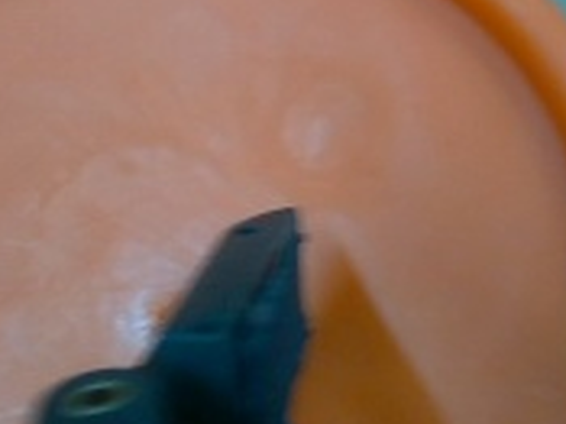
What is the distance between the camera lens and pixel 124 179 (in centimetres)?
11.0

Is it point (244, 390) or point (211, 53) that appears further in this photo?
point (211, 53)

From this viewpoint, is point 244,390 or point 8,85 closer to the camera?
point 244,390

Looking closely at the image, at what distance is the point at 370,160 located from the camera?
102 mm

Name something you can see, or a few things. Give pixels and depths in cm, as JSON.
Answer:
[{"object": "plate", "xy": [130, 150], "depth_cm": 11.2}]

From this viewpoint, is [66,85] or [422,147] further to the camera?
[66,85]

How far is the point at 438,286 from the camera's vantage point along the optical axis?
0.093 metres

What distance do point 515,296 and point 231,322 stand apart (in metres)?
0.040

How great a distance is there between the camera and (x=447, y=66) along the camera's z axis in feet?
0.345

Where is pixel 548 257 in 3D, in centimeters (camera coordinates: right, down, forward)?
(3.6, 0.6, 9.0)

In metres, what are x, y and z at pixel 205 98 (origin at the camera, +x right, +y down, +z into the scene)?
(-0.011, -0.018, 0.114)

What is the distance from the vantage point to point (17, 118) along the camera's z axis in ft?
0.395

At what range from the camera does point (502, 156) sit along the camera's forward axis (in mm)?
96

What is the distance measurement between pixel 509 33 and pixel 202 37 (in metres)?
0.050

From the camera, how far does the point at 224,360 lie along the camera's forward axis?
6.8cm

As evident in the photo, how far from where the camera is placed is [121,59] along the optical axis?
0.121 meters

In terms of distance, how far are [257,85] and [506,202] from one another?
1.70 inches
